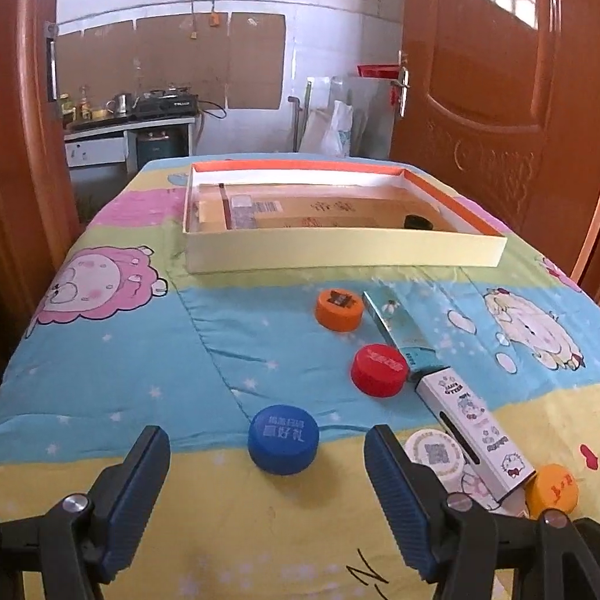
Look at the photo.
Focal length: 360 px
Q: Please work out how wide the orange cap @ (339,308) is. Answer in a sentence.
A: The width across the orange cap @ (339,308) works out to 0.029 meters.
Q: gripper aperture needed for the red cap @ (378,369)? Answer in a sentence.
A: The width of the red cap @ (378,369) is 0.030 meters.
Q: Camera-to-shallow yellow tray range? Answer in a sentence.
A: The camera sees the shallow yellow tray at a depth of 0.266 meters.
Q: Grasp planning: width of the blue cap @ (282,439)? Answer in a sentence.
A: From the image, the width of the blue cap @ (282,439) is estimated at 0.029 meters.
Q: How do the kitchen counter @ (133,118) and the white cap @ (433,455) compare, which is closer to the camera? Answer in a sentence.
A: Between the white cap @ (433,455) and the kitchen counter, the nearer to the camera turns out to be the white cap.
